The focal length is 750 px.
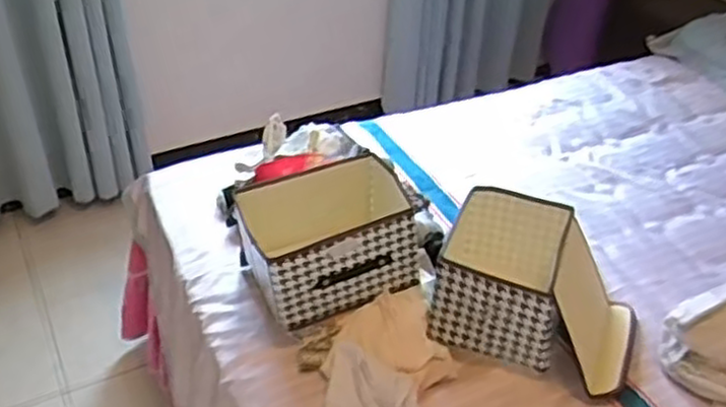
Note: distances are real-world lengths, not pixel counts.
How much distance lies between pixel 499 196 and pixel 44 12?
4.543ft

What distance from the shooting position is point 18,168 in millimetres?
2175

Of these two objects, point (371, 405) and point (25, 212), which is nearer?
point (371, 405)

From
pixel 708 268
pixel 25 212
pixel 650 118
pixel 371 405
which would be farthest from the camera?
pixel 25 212

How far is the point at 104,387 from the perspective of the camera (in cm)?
183.4

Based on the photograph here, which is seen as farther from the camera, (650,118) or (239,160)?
(650,118)

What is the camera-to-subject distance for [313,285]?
1.19 metres

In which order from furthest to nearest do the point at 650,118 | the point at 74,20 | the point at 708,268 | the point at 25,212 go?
the point at 25,212
the point at 74,20
the point at 650,118
the point at 708,268

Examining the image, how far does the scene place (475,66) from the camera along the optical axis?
112.13 inches

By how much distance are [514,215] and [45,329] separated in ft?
4.10

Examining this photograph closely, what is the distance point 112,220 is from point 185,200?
2.634 feet

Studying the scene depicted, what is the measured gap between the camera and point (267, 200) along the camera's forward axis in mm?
1264

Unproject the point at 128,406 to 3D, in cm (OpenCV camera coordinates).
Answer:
(-56.5, 49.0, 181.5)

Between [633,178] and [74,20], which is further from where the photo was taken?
[74,20]

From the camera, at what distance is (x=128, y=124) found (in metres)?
2.25

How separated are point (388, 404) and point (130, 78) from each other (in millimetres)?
1451

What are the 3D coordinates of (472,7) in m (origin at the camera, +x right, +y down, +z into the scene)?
(0.395, -0.707, 2.717)

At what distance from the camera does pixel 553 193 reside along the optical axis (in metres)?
1.65

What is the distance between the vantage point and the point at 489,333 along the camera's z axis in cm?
117.8

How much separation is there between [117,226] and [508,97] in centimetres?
119.5

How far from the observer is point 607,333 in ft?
4.12

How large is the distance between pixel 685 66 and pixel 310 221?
4.543 feet

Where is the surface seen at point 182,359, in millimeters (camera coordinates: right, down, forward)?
(-358, 310, 1492)
